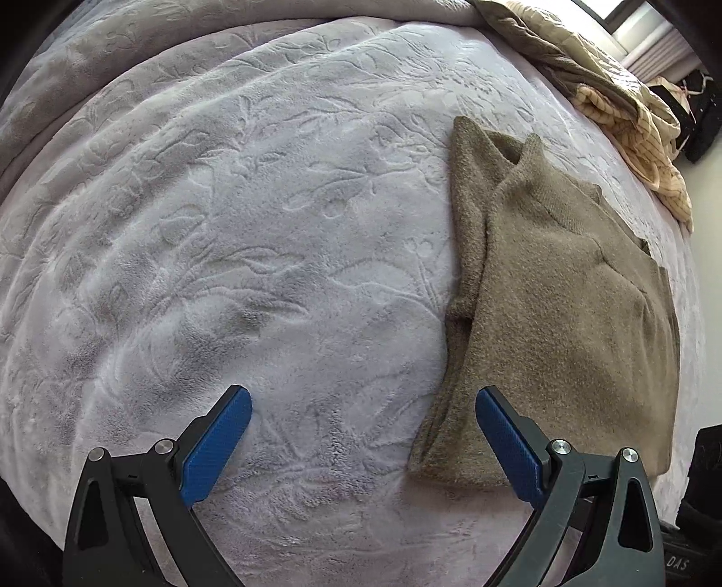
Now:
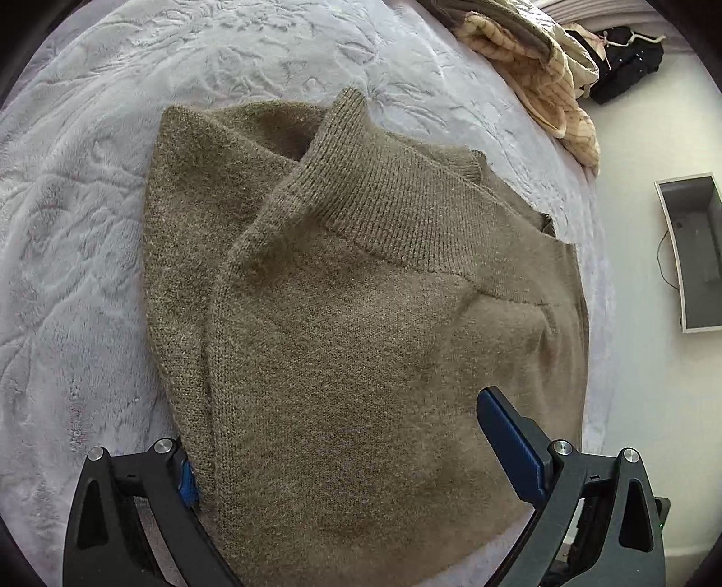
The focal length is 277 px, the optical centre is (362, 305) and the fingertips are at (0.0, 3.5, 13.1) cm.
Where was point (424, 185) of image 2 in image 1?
[570, 193]
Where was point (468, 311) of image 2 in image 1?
[599, 266]
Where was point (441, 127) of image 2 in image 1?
[574, 168]
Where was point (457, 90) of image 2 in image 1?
[580, 145]
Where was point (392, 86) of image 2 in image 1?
[545, 138]
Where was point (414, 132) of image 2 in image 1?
[560, 168]
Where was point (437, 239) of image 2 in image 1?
[579, 221]
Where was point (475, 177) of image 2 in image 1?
[596, 199]
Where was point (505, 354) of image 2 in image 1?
[623, 299]
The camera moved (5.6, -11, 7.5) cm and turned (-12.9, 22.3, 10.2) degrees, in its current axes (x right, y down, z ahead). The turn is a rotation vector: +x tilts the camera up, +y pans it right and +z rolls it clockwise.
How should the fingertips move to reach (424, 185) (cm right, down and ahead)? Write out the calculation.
Same point in image 1: (570, 193)
Lens distortion: too large to triangulate
Depth ≈ 13.8 cm
Right of the camera ≈ 3.3 cm
Down from the camera ≈ -6.5 cm
Offset = (right, down, depth) - fingertips = (3.3, -6.5, 13.8) - (0.0, 3.5, 13.1) = (3.3, -10.0, 0.7) cm
Between the fingers? no
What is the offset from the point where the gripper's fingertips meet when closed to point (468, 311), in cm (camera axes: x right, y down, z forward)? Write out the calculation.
Same point in image 1: (599, 266)
Lens distortion: too large to triangulate
Depth ≈ 14.4 cm
Right of the camera ≈ 5.8 cm
Down from the camera ≈ 0.3 cm
Offset = (right, down, depth) - fingertips = (5.8, 0.3, 14.4) - (0.0, 3.5, 13.1) = (5.8, -3.2, 1.3) cm
Between the fingers? no
